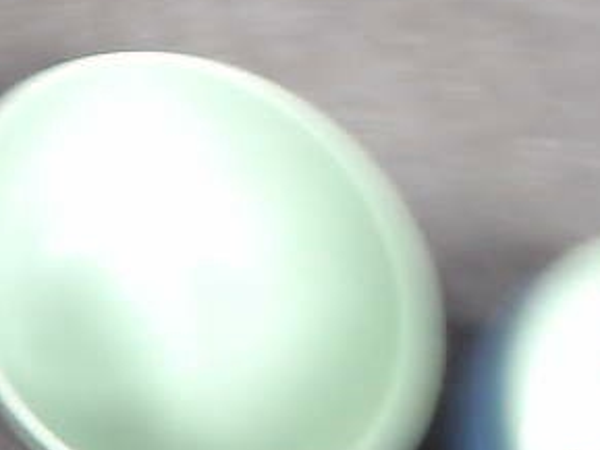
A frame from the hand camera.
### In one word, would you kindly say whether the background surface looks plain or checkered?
Plain

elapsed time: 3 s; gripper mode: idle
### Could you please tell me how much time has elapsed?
The elapsed time is 3 seconds.

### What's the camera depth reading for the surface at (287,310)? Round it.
12 inches

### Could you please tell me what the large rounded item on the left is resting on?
It appears to be resting on a grayish-brown surface.

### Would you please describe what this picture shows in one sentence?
The picture is a blurry close-up of a pale green, bowl-like object on a grayish-brown surface, with part of a whitish and blue object at the right edge.

